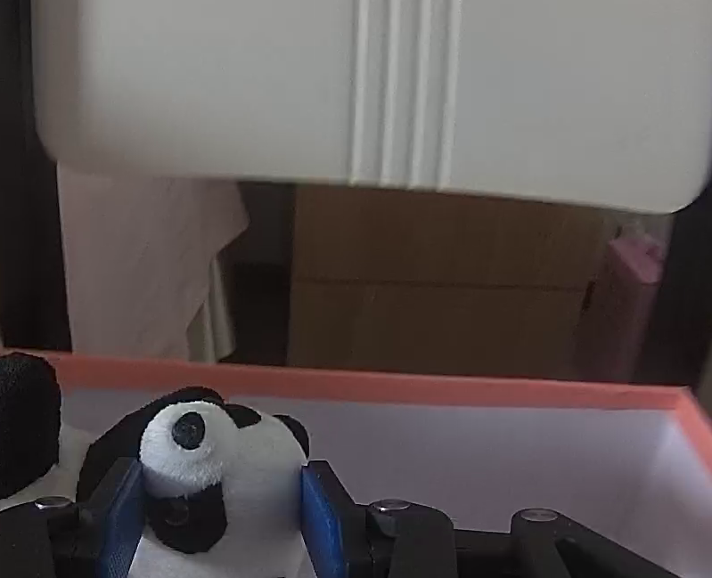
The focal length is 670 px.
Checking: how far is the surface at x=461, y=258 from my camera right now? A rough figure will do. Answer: 82 centimeters, roughly.
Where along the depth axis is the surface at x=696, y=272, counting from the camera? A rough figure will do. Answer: 28 centimeters from the camera.
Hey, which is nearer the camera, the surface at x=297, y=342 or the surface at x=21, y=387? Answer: Should be the surface at x=21, y=387.
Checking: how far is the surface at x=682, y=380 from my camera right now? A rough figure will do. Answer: Approximately 30 centimeters.
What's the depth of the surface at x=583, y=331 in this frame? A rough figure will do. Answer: It's 114 centimeters away.
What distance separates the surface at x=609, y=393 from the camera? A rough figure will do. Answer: Estimated at 26 centimeters.
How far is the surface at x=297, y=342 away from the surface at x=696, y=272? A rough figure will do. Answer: I'd say 61 centimeters.
